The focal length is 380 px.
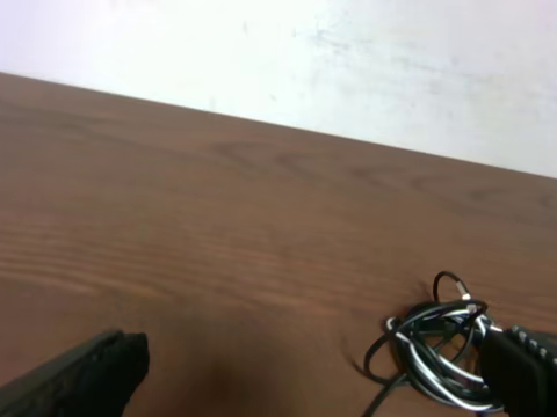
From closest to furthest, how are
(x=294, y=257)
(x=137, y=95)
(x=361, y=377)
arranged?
1. (x=361, y=377)
2. (x=294, y=257)
3. (x=137, y=95)

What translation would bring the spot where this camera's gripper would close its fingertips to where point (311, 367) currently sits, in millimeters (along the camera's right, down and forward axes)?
(18, 96, 209)

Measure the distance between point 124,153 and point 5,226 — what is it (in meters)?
0.151

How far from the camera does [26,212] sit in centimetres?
38.0

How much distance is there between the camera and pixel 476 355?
1.087 feet

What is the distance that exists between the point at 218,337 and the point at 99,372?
24.5cm

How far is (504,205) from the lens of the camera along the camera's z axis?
536 millimetres

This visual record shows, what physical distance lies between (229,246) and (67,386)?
31.9cm

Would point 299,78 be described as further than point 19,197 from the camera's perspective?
Yes

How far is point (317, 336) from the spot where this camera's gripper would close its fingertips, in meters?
0.245

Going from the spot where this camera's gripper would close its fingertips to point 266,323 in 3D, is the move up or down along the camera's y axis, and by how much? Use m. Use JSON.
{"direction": "down", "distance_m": 0.066}

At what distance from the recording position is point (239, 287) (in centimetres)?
35.3

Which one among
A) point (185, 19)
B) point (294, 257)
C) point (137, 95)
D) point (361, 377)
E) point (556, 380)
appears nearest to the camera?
point (556, 380)

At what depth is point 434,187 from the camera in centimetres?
54.1

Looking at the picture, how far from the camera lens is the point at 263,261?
38.0 cm

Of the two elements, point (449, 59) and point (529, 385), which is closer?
point (529, 385)

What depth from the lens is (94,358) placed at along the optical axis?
0.258 feet

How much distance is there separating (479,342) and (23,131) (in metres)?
0.550

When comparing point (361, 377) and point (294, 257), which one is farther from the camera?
point (294, 257)

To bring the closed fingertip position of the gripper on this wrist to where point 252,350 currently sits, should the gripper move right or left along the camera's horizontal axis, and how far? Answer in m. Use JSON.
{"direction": "left", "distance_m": 0.030}

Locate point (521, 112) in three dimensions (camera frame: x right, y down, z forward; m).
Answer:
(0.400, -0.158, 0.578)

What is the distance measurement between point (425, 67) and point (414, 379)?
0.439 meters

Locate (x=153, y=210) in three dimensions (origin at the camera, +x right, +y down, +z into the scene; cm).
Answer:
(-12.9, 0.2, 41.0)

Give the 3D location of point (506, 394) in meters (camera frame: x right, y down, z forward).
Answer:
(0.050, 0.041, 0.077)

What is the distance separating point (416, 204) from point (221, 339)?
0.321 metres

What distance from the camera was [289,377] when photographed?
295 mm

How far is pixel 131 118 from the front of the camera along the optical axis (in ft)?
1.755
